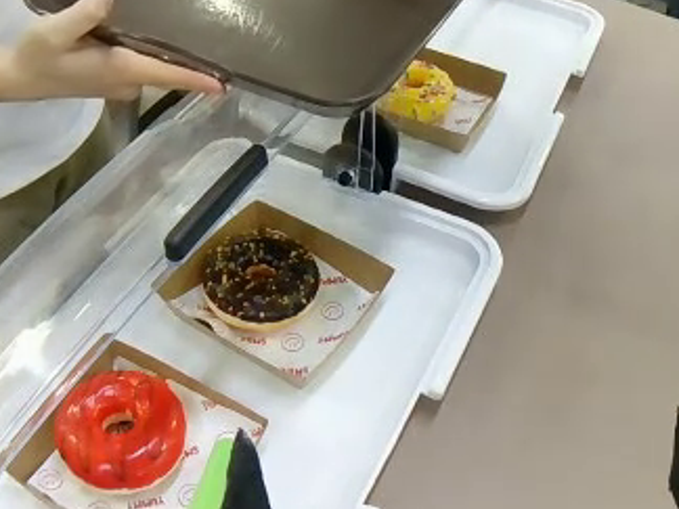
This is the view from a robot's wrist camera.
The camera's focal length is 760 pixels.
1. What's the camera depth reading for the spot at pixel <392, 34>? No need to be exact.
49 centimetres
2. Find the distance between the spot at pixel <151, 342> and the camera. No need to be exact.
57 centimetres
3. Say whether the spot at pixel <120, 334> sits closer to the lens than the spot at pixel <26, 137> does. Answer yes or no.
yes
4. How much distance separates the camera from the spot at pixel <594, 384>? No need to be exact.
58 centimetres
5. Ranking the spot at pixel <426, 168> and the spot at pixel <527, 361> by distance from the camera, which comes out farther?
the spot at pixel <426, 168>
